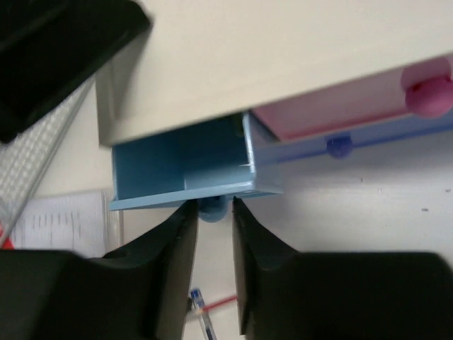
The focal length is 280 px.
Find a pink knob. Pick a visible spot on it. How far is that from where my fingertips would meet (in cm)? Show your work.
Where the fingertips would meet: pixel (214, 205), depth ≈ 14.9 cm
Pink knob: pixel (429, 97), depth ≈ 11.9 cm
Forward = object depth - fingertip depth = 11.9 - 14.9 = -3.0 cm
Right of the fingertips ≈ 9.5 cm
Down from the fingertips ≈ -5.0 cm
Straight-line distance = sqrt(forward^2 + right^2 + down^2) = sqrt((-3.0)^2 + 9.5^2 + (-5.0)^2) = 11.1 cm
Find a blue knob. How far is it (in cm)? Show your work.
Pixel: (340, 146)
Edges: (327, 150), (352, 145)
Size in the image = sqrt((352 - 327)^2 + (150 - 145)^2) = 25 px
Real size ≈ 1.9 cm
Depth = focal length * real size / size in the image = 280 * 1.9 / 25 = 21.3 cm
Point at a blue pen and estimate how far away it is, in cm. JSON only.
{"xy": [195, 293], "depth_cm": 28.0}
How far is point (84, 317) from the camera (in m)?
0.040
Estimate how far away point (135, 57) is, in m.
0.135
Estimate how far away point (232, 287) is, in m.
0.269
